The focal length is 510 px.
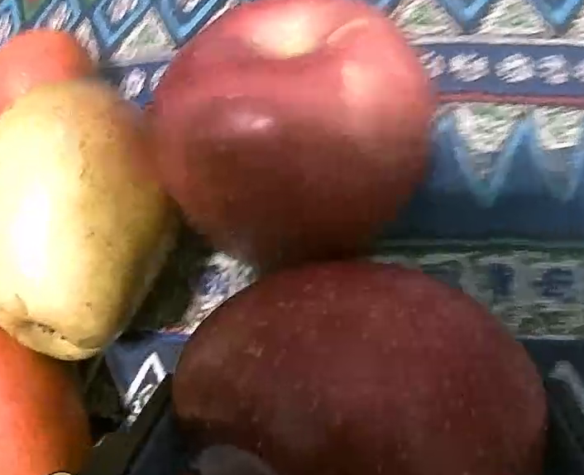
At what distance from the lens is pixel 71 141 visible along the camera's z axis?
111 millimetres

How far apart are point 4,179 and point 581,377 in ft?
0.535

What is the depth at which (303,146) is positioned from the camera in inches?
4.06

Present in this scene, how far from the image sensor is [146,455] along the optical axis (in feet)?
0.284

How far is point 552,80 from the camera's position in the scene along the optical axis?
0.155 m

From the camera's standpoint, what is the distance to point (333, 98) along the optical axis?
10.2 cm

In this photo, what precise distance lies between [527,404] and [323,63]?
0.266 ft

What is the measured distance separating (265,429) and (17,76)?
0.479 ft

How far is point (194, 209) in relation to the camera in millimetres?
117

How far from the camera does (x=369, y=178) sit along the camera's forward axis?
10.7cm

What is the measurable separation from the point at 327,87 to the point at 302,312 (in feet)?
0.152

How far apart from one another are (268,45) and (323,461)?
89 mm

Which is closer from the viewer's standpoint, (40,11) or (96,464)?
(96,464)

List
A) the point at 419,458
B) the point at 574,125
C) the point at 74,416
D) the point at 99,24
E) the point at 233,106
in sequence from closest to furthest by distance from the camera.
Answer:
the point at 419,458, the point at 233,106, the point at 74,416, the point at 574,125, the point at 99,24

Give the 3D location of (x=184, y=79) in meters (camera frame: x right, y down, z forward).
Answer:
(-0.026, -0.036, 0.114)

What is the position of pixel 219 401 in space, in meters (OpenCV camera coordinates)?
(-0.014, 0.030, 0.091)

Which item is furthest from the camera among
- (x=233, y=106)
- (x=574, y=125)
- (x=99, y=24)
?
(x=99, y=24)

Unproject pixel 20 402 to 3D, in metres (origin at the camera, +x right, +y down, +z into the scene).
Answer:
(-0.072, 0.042, 0.115)

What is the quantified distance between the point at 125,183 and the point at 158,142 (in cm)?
1.2

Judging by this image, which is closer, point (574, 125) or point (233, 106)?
point (233, 106)

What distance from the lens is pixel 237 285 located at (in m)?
0.159

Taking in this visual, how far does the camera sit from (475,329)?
89 millimetres

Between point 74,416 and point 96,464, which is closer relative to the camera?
point 96,464
